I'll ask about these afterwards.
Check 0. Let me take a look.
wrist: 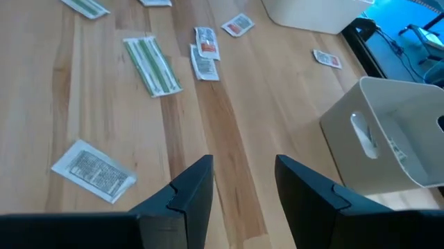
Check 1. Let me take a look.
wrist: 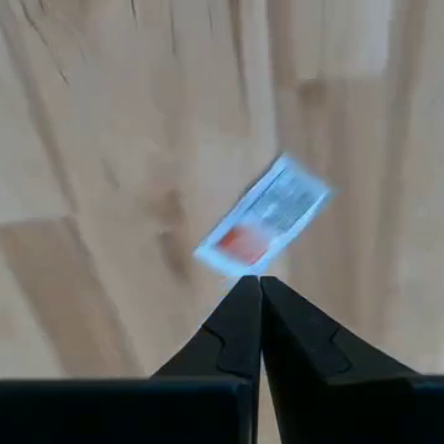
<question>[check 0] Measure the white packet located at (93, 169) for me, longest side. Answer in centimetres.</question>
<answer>About 6.2 cm.</answer>
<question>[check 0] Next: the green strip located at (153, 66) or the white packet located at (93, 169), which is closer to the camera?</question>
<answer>Pretty sure it's the white packet.</answer>
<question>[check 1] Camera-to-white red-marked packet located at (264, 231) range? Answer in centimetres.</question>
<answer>Estimated at 18.5 cm.</answer>
